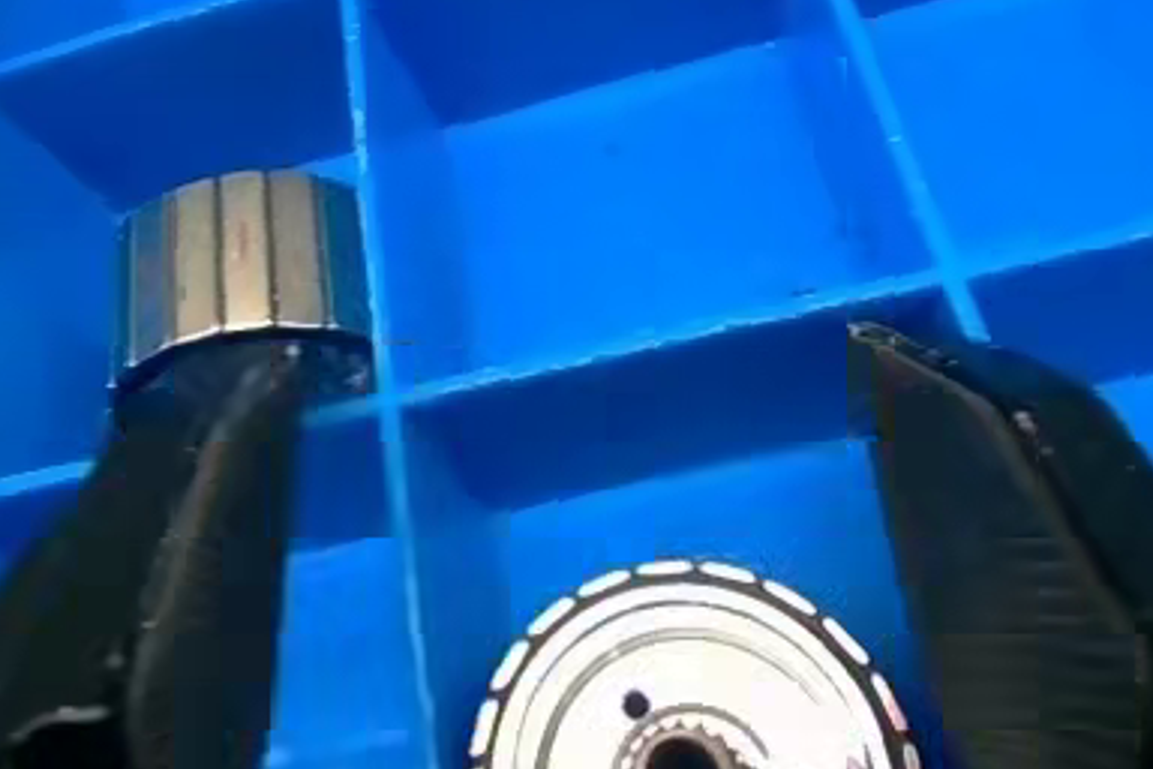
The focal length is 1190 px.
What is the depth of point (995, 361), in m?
0.087
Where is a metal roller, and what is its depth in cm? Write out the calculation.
Location: (692, 755)
Edge pixels: (472, 741), (911, 741)
Span in the image = 911 - 472 = 439 px
Physical span: about 3.8 cm
Distance = focal length * physical span / span in the image = 1190 * 3.8 / 439 = 10.3 cm
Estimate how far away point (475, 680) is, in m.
0.121
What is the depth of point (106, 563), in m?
0.070
